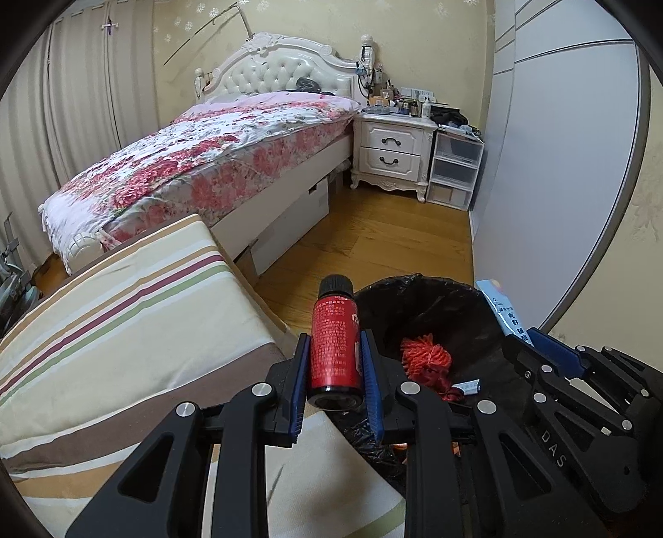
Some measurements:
Operator: Is it the floor near column 373, row 240 or the bed near column 207, row 157 that's farther from the camera?
Robot: floor
Operator: I'd like the distance from the camera to the striped cushion near column 124, row 311. Measure in cm.
Robot: 19.0
Operator: Please compute the straight-line distance between the striped cushion near column 124, row 311 and the floor near column 373, row 240. Measure in cm.
Robot: 123.2
Operator: How much distance separates the camera from the red bottle near column 335, row 344 in cm?
Robot: 10.6
Operator: Quick one: the black-lined trash bin near column 414, row 282 or the white nightstand near column 392, row 153, which is farther out from the camera?
Robot: white nightstand
Operator: distance camera the sachet near column 504, row 311
Measure in cm.
Robot: 15.2
Operator: Of the spot at column 136, row 308 and the spot at column 470, row 312, which one is farther from the camera?
Robot: spot at column 470, row 312
Operator: What's the camera's distance to the spot at column 381, row 152 in cm?
Robot: 150.4
